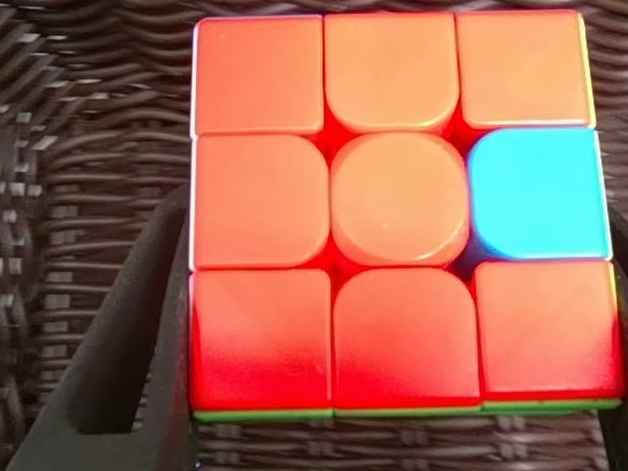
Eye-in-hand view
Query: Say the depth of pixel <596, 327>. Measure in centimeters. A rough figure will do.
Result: 10 centimeters
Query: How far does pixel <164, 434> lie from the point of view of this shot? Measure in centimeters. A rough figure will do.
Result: 9 centimeters
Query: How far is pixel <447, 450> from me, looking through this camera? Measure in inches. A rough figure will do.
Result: 7 inches
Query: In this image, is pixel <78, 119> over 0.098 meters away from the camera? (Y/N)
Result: Y
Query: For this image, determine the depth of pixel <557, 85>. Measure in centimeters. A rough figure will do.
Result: 11 centimeters
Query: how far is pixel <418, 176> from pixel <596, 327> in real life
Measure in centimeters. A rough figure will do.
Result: 3 centimeters
